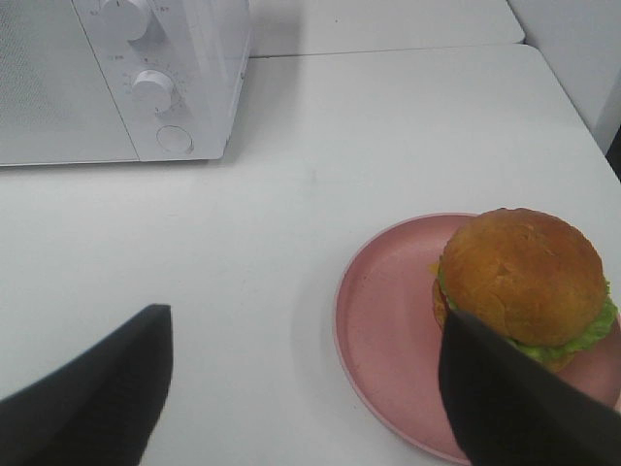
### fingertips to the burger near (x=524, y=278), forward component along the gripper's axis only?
around 15.9 cm

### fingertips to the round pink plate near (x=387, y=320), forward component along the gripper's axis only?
around 22.3 cm

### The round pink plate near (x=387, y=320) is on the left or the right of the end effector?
right

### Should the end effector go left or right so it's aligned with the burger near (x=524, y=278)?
right

